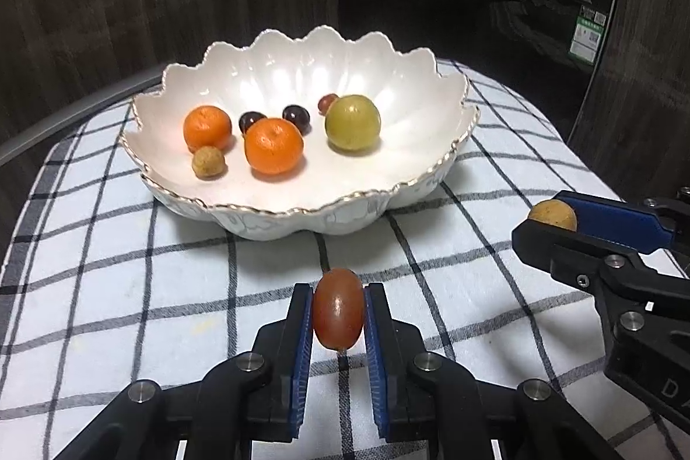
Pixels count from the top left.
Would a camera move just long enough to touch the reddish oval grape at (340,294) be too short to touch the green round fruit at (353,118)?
Yes

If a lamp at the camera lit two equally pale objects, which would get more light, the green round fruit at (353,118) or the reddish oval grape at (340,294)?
The reddish oval grape

